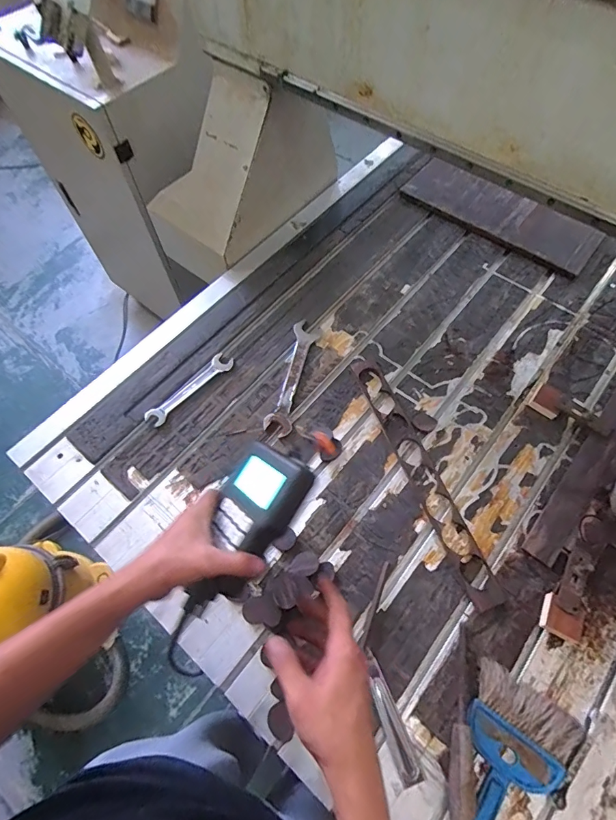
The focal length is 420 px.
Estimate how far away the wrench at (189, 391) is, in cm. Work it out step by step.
Edges: (150, 423), (229, 358)
Real size across the line of sight ~ 19.3 cm
Size in the image = sqrt((229 - 150)**2 + (423 - 358)**2) = 102 px
Distance = focal length * real size / size in the image = 420 * 19.3 / 102 = 79.5 cm
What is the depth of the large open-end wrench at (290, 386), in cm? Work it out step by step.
Edges: (306, 321), (269, 435)
Real size across the line of sight ~ 22.9 cm
Size in the image = sqrt((306 - 269)**2 + (435 - 321)**2) = 120 px
Distance = focal length * real size / size in the image = 420 * 22.9 / 120 = 80.2 cm
